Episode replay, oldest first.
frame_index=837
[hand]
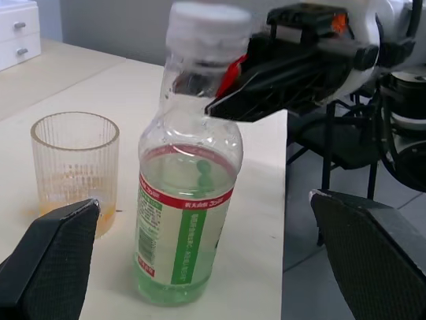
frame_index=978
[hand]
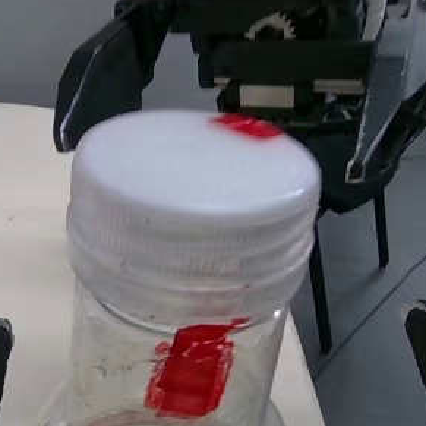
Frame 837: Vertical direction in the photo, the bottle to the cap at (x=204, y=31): up.
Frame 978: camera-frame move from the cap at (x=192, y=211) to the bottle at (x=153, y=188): 5 mm to the left, 3 mm up and 3 mm forward
